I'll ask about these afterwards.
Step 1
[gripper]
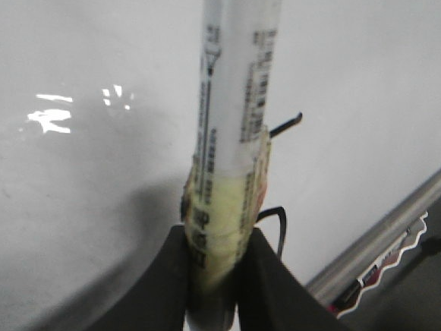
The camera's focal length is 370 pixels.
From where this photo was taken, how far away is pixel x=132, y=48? Depth: 123 millimeters.
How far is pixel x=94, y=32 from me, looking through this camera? Close to 115 millimeters.
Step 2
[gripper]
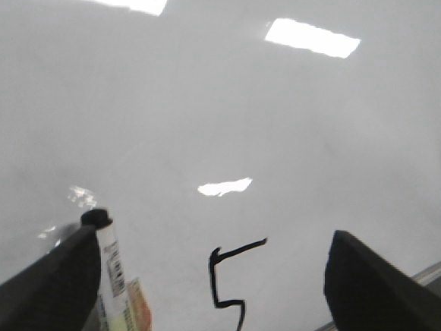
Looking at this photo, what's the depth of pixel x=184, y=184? Pixel x=184, y=184 sits about 230 millimeters away.
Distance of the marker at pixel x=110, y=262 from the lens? The depth is 188 millimeters.
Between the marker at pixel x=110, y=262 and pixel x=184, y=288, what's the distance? Best guess: 65 millimeters.
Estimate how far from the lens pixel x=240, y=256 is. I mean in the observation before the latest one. Around 96 millimeters.
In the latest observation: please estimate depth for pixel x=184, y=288 Estimated at 237 millimeters.
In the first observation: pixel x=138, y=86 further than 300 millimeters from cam No
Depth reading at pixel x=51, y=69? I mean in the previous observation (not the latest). Its depth is about 110 millimeters.
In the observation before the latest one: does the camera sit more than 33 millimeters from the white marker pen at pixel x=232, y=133 Yes
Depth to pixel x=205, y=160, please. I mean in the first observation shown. About 79 millimeters from the camera.
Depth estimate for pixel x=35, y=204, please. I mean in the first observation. Pixel x=35, y=204 sits about 114 millimeters away.
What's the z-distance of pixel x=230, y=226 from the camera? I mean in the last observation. Its depth is about 258 millimeters.
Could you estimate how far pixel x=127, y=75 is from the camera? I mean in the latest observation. Pixel x=127, y=75 sits about 198 millimeters away.
